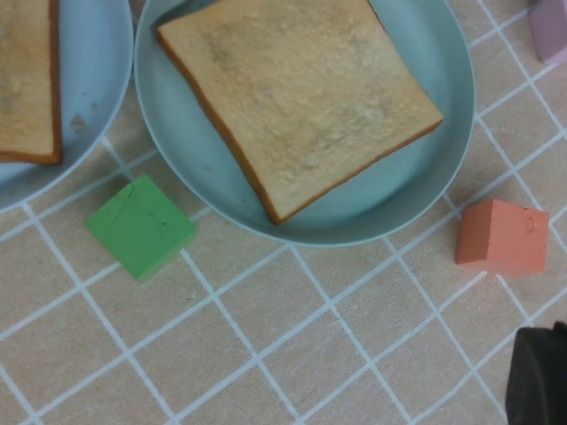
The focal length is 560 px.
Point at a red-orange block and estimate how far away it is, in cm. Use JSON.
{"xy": [504, 231], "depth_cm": 30.3}
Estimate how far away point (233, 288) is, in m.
0.293
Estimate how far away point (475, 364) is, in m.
0.323
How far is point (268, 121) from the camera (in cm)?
29.1
